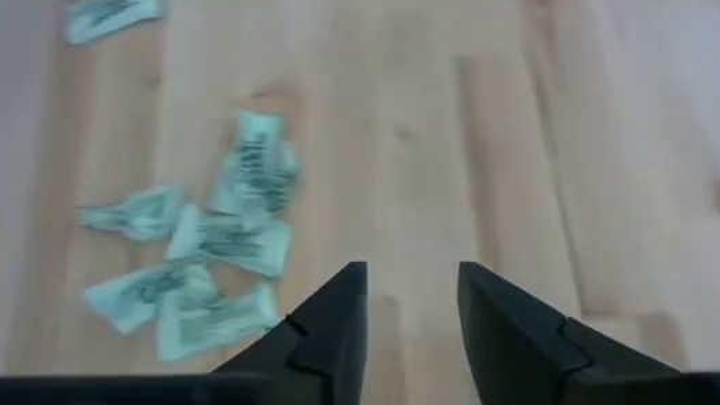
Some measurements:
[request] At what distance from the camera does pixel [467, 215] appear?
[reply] 9.1 inches from the camera.
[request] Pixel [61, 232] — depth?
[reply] Maybe 10.0 inches.
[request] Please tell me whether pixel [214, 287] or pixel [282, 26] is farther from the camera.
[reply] Pixel [282, 26], I'd say.
